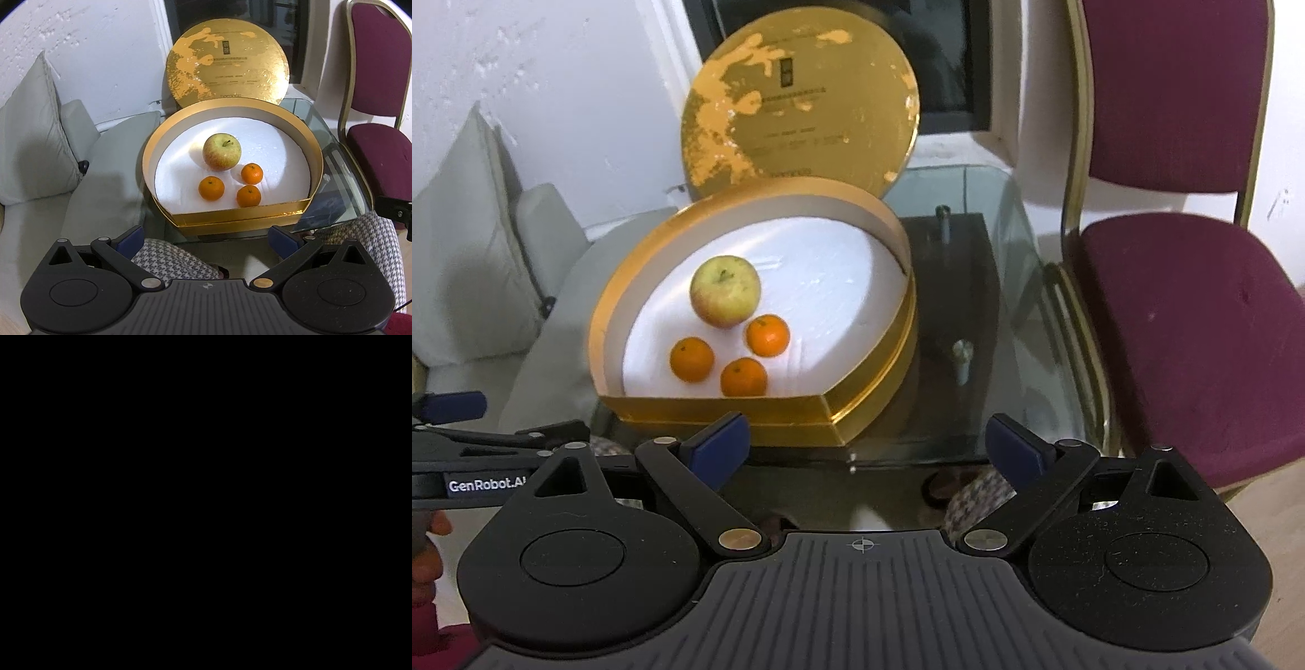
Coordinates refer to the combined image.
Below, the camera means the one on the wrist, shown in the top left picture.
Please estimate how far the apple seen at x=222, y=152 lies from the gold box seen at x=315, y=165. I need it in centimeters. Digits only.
19.5
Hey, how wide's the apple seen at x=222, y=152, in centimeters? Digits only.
7.8
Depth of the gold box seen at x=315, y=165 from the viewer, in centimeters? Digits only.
35.0
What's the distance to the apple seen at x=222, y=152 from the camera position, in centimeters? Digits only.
36.0
